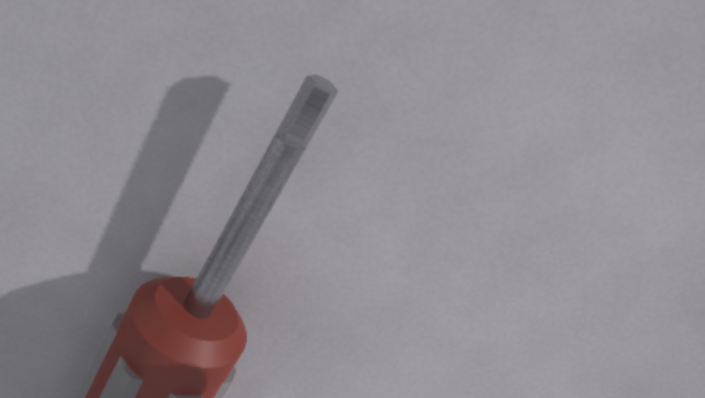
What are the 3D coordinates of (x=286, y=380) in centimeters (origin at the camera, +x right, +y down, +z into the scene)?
(-1.3, 3.7, 14.5)

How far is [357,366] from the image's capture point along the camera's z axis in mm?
143

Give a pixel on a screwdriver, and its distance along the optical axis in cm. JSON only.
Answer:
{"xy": [179, 338], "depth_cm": 11.3}

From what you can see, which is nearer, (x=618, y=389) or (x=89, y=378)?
(x=89, y=378)

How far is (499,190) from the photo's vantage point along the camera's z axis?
0.124 metres

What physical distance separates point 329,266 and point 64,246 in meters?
0.048

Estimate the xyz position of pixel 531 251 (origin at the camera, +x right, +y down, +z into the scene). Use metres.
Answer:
(0.032, 0.009, 0.131)

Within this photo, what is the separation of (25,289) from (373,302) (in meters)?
0.065

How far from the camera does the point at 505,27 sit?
11.0 centimetres

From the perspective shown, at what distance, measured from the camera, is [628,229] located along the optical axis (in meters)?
0.129

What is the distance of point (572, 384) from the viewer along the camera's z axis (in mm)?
148

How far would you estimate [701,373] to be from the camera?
14.8cm

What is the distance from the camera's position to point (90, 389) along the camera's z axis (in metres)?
0.125

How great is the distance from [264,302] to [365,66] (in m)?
0.050

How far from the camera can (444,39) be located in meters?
0.110
